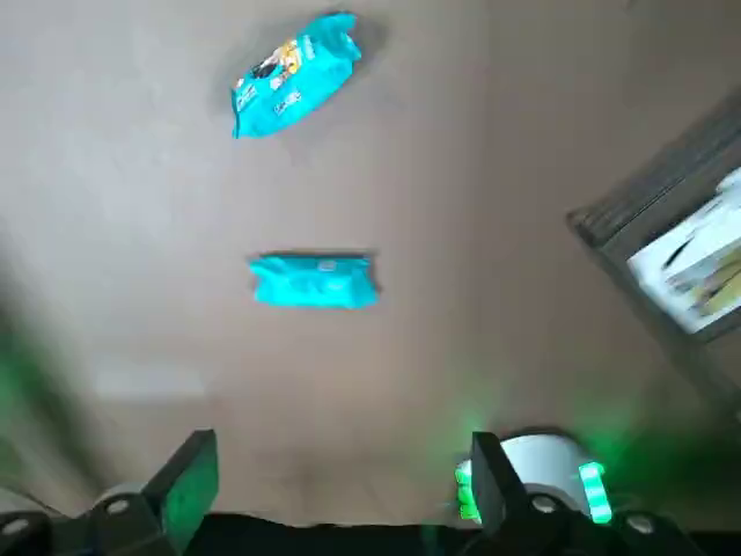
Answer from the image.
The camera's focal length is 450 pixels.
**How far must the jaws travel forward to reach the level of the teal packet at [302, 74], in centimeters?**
20.5 cm more.

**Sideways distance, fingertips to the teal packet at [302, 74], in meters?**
It's 0.045 m left.

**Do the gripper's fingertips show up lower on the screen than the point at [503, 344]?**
Yes.

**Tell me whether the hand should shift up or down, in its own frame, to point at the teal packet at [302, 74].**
Move up.

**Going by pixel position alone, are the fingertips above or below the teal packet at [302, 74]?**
In the image, the fingertips are below the teal packet at [302, 74].

